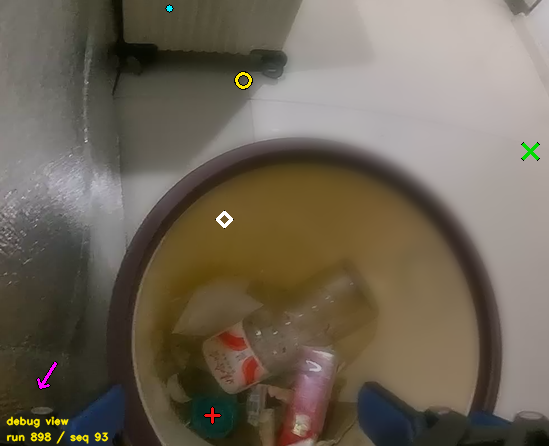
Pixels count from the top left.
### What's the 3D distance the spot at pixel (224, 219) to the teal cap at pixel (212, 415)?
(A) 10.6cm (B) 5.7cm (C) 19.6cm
C

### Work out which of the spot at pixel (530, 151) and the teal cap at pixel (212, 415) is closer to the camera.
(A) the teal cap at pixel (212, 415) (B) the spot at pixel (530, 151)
A

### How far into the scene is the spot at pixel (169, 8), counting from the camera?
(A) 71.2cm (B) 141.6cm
A

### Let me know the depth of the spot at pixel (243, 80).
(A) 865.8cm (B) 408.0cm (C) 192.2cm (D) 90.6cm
D

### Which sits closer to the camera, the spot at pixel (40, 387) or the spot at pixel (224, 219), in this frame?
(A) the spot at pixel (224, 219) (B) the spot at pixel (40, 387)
B

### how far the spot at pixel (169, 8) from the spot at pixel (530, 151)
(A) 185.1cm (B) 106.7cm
B

